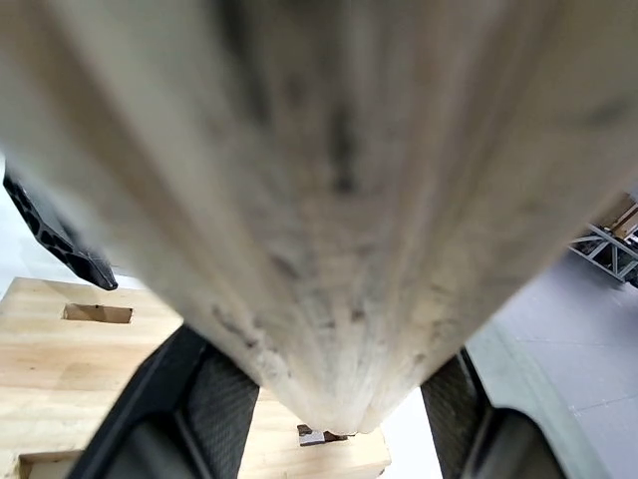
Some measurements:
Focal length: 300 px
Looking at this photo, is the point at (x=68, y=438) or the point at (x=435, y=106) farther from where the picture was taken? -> The point at (x=68, y=438).
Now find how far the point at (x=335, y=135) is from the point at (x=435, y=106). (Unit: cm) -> Just about 1.3 centimetres.
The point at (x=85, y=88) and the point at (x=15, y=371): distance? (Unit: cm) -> About 21.6 centimetres, straight-line.
